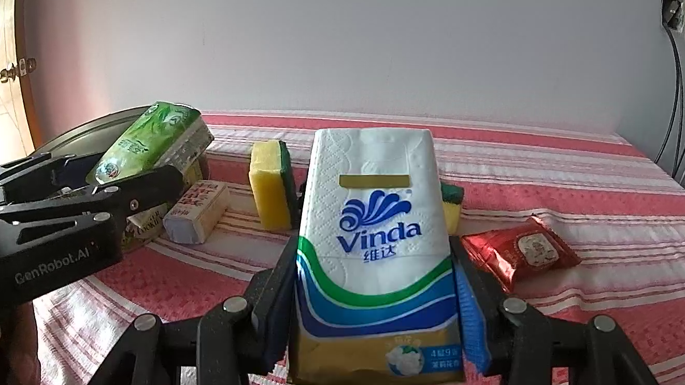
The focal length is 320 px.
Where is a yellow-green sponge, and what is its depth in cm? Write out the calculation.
Location: (269, 189)
Edges: (251, 191), (294, 183)
Size in the image = sqrt((294 - 251)**2 + (191 - 183)**2) = 44 px
Actual size ~ 3.1 cm
Depth = focal length * actual size / size in the image = 320 * 3.1 / 44 = 22.5 cm
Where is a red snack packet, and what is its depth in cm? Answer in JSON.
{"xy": [521, 254], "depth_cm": 16.5}
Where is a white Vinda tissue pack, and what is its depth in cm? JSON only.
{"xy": [374, 217], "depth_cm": 10.9}
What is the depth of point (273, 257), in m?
0.203
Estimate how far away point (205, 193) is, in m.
0.238
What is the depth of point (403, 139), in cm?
13.2
